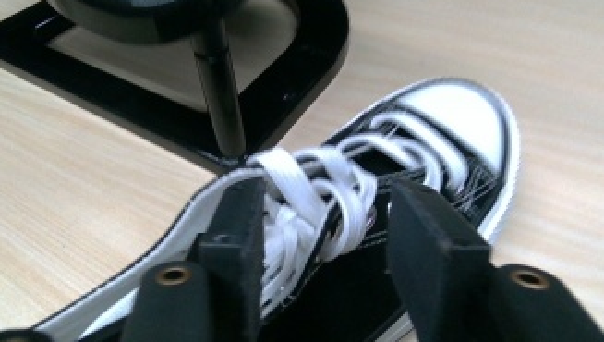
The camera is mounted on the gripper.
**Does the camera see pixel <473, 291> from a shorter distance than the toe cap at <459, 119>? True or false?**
true

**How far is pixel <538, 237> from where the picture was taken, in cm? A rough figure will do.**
20

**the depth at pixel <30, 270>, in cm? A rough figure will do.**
19

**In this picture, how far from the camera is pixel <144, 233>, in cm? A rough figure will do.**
21

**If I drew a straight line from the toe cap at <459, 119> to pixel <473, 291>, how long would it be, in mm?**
140

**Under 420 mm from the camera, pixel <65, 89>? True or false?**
true

